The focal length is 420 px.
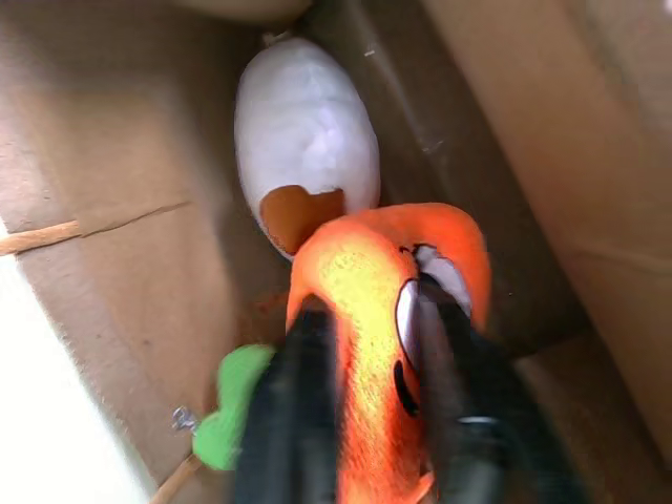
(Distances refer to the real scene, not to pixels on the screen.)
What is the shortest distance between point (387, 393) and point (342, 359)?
11 millimetres

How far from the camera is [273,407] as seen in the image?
68 millimetres

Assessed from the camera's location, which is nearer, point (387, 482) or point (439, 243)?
point (387, 482)

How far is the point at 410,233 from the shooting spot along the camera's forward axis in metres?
0.107

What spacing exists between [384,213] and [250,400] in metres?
0.059

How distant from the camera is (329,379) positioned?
2.80 inches

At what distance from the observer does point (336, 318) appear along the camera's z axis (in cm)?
8.5

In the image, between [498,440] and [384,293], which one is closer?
[498,440]

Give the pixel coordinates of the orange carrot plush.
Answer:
(369, 314)

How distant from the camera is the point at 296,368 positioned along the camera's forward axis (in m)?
0.073

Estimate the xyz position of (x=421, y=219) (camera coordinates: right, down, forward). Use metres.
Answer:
(0.025, -0.009, 0.114)

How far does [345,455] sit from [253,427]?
0.021m

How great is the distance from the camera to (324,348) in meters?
0.077

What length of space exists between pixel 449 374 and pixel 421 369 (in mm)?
10

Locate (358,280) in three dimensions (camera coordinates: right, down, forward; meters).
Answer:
(0.006, 0.006, 0.089)

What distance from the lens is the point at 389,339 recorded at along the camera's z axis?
85 mm

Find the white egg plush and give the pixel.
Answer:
[305,159]

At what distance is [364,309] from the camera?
0.087m
